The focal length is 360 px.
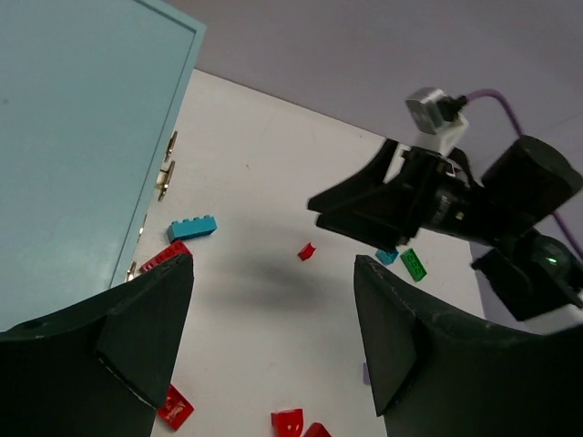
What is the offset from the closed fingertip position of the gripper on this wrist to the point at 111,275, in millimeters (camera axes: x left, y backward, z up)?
(116, -100, -21)

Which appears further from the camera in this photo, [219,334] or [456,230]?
[219,334]

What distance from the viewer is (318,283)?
2.018 ft

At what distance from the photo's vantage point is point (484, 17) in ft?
1.779

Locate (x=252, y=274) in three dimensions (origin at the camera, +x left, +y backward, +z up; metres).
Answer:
(0.050, -0.560, -0.082)

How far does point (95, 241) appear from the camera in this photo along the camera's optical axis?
25.1cm

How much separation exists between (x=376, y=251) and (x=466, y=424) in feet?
2.173

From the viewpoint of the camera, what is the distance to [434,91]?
0.342m

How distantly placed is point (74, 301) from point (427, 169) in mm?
298

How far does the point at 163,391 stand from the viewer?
11.6 centimetres

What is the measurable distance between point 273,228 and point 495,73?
1.637 feet

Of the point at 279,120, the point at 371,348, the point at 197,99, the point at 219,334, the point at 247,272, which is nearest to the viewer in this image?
the point at 371,348

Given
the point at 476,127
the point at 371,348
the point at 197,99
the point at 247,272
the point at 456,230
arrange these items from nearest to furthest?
the point at 371,348 → the point at 456,230 → the point at 247,272 → the point at 197,99 → the point at 476,127

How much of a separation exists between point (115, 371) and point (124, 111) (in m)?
0.261

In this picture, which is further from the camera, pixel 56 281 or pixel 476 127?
pixel 476 127

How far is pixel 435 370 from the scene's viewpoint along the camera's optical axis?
0.067 metres

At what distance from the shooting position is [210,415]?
0.465 m

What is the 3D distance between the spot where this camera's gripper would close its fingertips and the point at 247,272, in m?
0.415

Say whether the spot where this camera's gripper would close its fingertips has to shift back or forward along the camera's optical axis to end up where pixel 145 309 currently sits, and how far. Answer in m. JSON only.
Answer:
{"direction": "back", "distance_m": 0.049}

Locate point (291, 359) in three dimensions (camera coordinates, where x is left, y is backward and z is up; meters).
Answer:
(-0.010, -0.546, -0.210)

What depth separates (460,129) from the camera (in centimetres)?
34.2

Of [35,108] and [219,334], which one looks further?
[219,334]

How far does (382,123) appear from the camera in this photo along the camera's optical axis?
0.792 metres

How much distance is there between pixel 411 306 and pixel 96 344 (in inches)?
2.89

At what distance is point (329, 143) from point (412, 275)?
0.321 meters

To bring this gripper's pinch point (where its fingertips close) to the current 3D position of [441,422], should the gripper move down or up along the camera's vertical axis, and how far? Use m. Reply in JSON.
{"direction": "down", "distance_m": 0.023}

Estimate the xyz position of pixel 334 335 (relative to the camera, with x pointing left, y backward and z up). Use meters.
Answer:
(-0.084, -0.598, -0.190)
